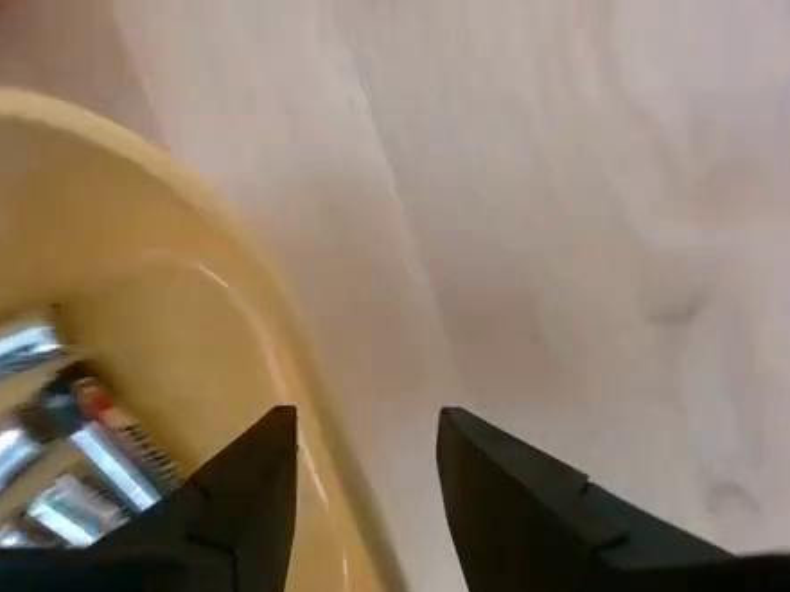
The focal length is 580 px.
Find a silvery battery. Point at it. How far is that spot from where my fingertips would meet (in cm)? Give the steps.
Where the fingertips would meet: at (376, 423), depth ~ 10.9 cm
Silvery battery: at (72, 510), depth ~ 13.2 cm
Ahead = object depth - fingertip depth = 13.2 - 10.9 = 2.3 cm
Right of the fingertips ~ -6.7 cm
Down from the fingertips ~ 2.4 cm
Distance = sqrt(ahead**2 + right**2 + down**2) = sqrt(2.3**2 + (-6.7)**2 + 2.4**2) = 7.5 cm
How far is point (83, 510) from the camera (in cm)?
13.2
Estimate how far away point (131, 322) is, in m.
0.14
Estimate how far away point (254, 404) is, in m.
0.14
